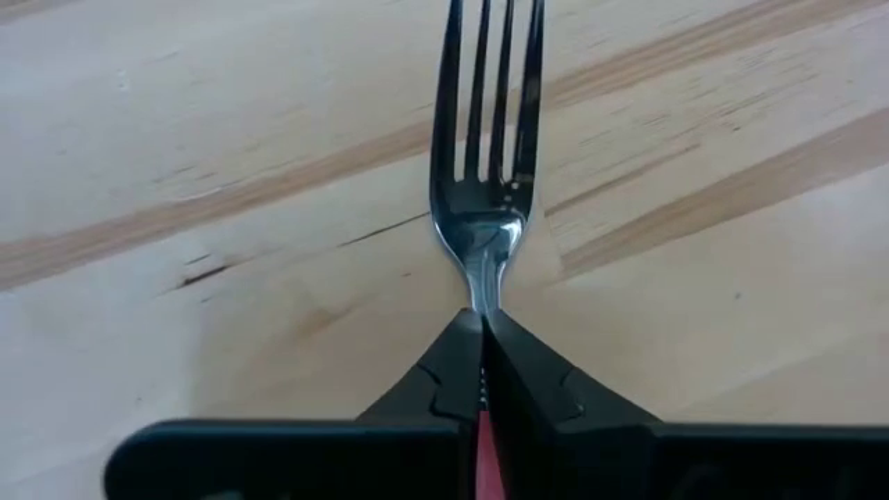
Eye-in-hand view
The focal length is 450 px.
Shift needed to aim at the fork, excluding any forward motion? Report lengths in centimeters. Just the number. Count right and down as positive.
(-0.3, -3.0)
